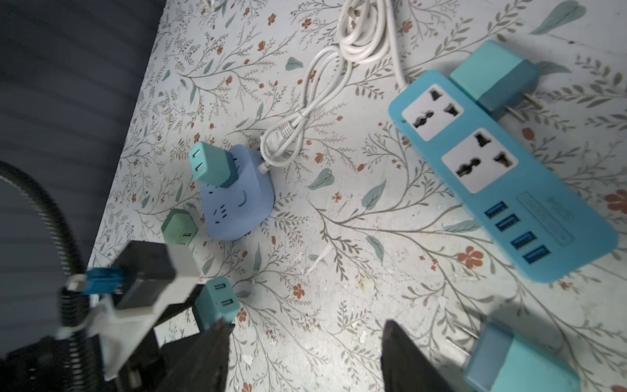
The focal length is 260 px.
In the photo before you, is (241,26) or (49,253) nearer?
(241,26)

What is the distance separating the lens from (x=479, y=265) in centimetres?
20.0

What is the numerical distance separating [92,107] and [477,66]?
718 millimetres

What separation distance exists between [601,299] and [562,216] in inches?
2.22

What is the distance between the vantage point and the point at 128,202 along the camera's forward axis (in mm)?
517

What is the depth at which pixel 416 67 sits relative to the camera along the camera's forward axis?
0.25m

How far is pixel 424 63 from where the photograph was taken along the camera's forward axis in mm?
247

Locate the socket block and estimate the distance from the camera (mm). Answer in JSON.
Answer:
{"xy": [237, 198], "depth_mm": 307}

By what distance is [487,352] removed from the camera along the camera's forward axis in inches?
6.65

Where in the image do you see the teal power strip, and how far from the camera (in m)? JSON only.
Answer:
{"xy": [499, 170], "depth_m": 0.177}

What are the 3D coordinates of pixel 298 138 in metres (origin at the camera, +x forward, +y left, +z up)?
(0.313, 0.020, 0.066)

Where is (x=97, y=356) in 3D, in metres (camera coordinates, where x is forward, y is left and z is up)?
(0.169, 0.144, -0.100)

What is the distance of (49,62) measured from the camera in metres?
0.48

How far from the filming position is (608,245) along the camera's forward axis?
5.76 inches

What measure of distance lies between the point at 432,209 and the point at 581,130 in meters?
0.11

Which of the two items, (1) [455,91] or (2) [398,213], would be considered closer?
(1) [455,91]

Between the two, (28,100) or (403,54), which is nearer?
(403,54)

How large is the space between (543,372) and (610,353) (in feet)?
0.15

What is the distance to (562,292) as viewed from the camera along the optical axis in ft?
0.57
